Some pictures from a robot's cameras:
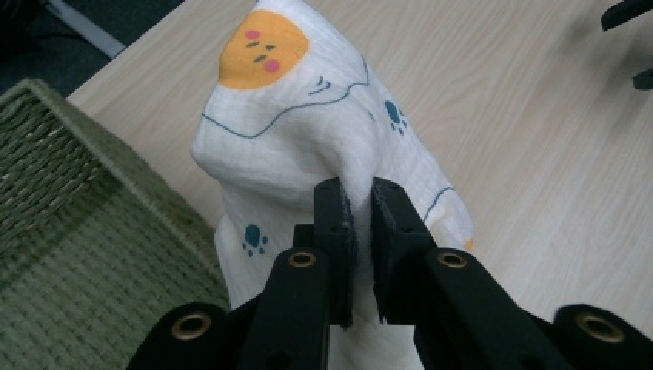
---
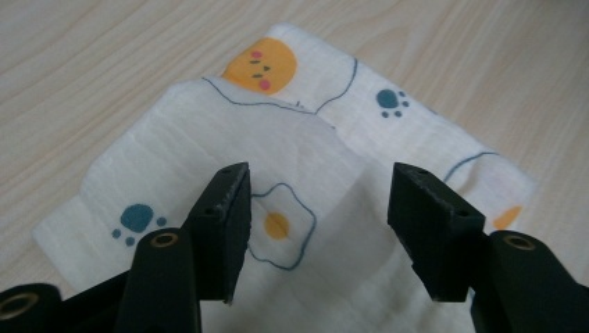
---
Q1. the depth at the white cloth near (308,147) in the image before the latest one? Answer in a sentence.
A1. The camera is separated from the white cloth near (308,147) in the image before the latest one by 106 mm.

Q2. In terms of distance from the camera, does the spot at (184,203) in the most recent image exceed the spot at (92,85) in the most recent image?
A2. No

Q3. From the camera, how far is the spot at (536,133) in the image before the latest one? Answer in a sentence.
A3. The camera sees the spot at (536,133) in the image before the latest one at a depth of 336 mm.

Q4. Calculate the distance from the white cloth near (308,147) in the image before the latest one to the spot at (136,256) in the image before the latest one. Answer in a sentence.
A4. From the white cloth near (308,147) in the image before the latest one to the spot at (136,256) in the image before the latest one it is 269 mm.

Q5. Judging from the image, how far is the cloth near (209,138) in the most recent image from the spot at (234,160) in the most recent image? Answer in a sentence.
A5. The estimated distance from the spot at (234,160) in the most recent image to the cloth near (209,138) in the most recent image is 14 mm.

